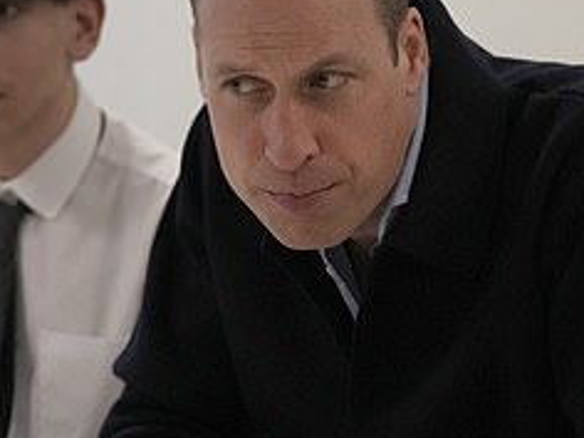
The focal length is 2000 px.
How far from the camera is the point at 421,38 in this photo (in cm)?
179

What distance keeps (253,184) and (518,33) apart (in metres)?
1.69

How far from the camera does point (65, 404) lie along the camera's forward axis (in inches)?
96.3

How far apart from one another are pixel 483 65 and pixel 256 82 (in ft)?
0.86

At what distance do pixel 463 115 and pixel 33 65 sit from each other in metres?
0.83

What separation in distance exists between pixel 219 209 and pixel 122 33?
1.92m

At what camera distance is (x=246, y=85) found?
5.58ft

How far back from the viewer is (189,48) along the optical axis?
3764 mm

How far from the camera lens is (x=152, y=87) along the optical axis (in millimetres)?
3816

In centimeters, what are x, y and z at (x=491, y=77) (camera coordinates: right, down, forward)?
(18, -13, 184)

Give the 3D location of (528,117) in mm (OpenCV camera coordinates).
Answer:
(214, -92, 1826)

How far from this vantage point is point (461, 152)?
1.79 meters

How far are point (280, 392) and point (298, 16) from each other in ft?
1.40

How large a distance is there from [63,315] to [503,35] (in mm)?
1170

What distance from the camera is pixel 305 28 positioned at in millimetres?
1660

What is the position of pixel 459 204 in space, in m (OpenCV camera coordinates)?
(0.15, -0.01, 1.78)

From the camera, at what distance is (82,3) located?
2.56 meters

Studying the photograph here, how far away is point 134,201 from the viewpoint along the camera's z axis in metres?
2.52
